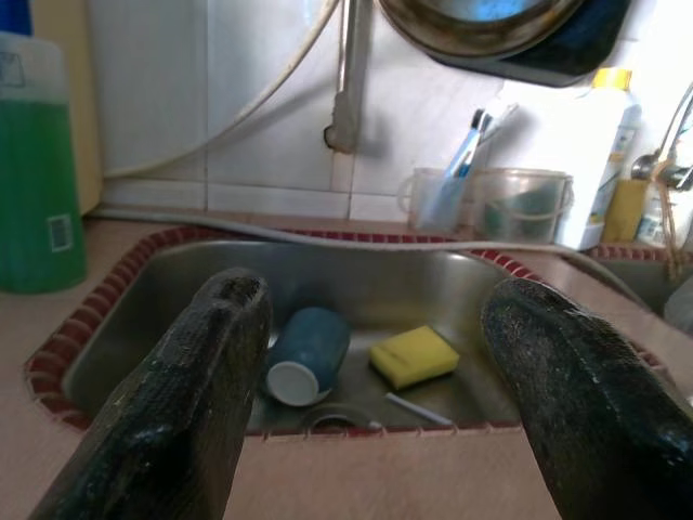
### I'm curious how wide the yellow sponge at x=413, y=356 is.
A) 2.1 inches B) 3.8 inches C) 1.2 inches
B

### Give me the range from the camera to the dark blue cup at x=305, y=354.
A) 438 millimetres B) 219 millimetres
A

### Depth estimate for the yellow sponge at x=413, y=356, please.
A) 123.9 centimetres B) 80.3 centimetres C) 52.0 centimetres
C

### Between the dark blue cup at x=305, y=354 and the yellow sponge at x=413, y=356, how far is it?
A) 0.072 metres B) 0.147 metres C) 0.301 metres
B

